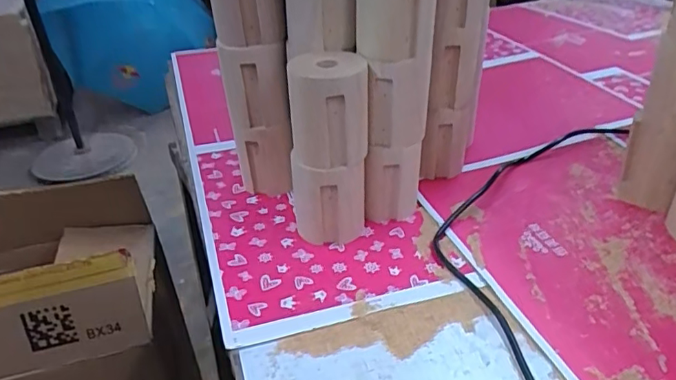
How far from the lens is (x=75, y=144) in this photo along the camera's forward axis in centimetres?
229.9

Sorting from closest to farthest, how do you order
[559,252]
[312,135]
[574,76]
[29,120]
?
[312,135] < [559,252] < [574,76] < [29,120]

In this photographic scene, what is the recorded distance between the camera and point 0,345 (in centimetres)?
60.5

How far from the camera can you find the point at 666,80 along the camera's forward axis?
59.0 centimetres

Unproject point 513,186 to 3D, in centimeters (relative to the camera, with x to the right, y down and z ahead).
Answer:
(23.0, -0.4, 71.0)

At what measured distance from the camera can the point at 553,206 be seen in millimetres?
670

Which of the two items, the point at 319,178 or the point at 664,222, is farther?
the point at 664,222

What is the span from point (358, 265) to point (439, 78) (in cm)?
24.9

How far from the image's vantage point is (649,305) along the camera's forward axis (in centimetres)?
52.3

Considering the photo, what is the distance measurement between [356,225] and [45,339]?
0.379m

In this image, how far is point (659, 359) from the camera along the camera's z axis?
1.530ft

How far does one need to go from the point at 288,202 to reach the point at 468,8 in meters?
0.320

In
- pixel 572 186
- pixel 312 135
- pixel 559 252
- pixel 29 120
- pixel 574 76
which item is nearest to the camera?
pixel 312 135

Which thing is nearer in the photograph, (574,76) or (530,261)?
(530,261)

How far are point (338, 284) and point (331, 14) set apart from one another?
0.284m

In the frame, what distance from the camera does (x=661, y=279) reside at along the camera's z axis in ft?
1.811

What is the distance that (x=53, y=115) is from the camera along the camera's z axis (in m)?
2.351

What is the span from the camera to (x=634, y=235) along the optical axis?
0.610 meters

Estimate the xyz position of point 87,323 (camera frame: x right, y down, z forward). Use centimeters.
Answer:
(-28.9, 15.4, 62.4)

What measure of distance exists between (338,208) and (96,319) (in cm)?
30.8

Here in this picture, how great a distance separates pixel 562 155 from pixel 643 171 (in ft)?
0.416

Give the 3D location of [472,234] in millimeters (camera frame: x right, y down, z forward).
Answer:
(155, 51, 625)

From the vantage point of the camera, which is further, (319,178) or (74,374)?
(74,374)
